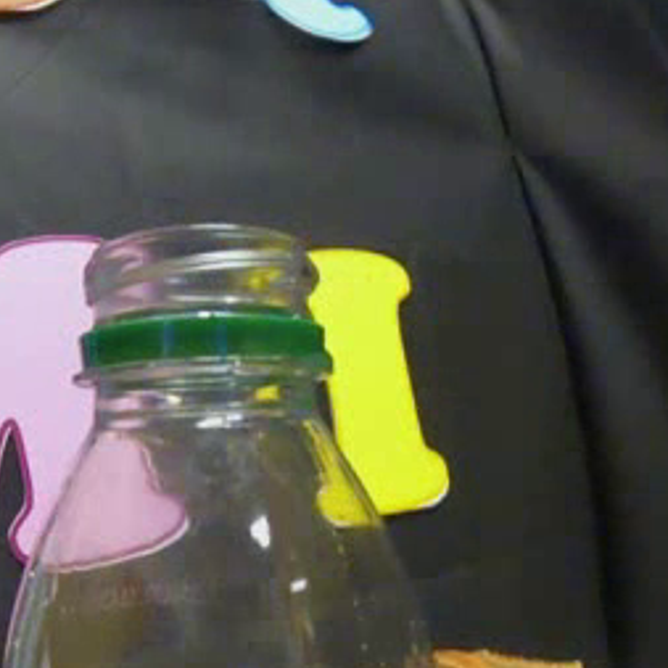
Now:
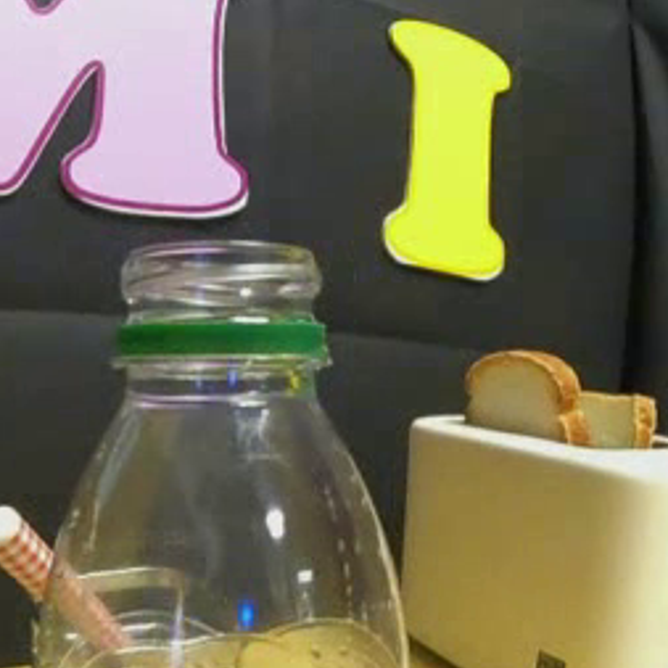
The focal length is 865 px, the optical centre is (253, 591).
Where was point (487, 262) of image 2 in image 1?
[431, 486]
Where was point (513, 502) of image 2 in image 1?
out of view
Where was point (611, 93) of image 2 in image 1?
[514, 247]
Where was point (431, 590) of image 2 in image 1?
out of view
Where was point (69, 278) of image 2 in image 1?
hidden
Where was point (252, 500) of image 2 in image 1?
moved
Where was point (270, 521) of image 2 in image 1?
moved
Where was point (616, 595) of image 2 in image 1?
out of view
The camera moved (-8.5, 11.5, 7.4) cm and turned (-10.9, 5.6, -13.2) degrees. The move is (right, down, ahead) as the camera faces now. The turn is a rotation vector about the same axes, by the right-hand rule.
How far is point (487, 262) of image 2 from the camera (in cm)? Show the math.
Match in image 1: (431, 486)
Lens distortion: too large to triangulate
Depth ≈ 75.5 cm
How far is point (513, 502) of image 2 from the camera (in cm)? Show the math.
Match in image 1: out of view, so can't triangulate
Depth ≈ 44.3 cm
